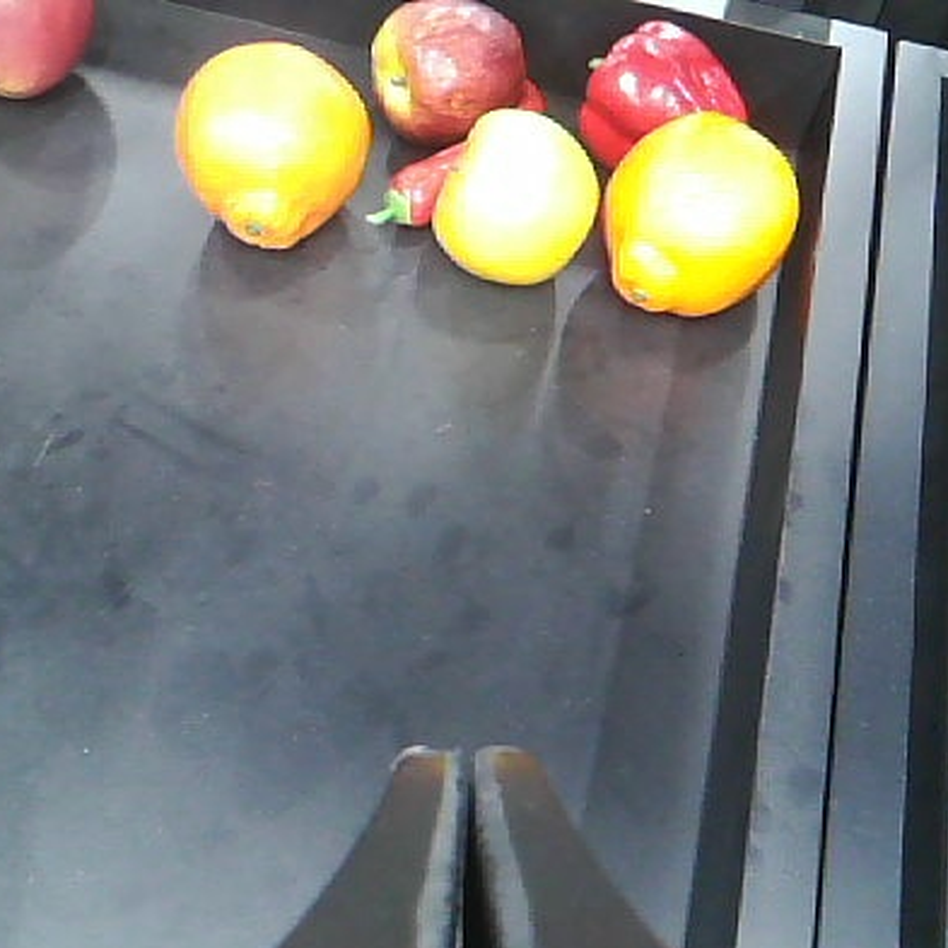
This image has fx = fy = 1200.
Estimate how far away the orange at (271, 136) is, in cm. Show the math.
Real size ≈ 8.8 cm
Edge pixels: (206, 202), (337, 71)
Size in pixels = √((337 − 206)² + (202 − 71)²) = 185 px
Depth = focal length × real size ÷ size in pixels = 1200 × 8.8 ÷ 185 = 57.1 cm
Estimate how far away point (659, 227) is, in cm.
56.4
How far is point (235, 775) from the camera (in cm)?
45.8
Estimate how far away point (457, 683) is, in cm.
48.8
